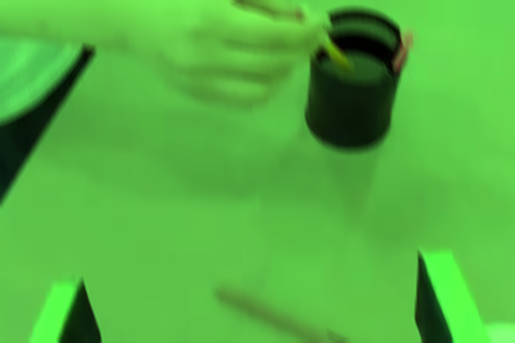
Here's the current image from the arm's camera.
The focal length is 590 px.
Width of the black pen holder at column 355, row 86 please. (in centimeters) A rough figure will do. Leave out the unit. 7
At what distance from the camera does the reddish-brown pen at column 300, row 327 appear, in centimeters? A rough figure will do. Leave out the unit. 44
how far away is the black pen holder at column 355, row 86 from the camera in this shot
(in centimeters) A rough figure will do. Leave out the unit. 47
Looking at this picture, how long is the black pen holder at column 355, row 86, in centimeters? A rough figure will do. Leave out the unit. 13
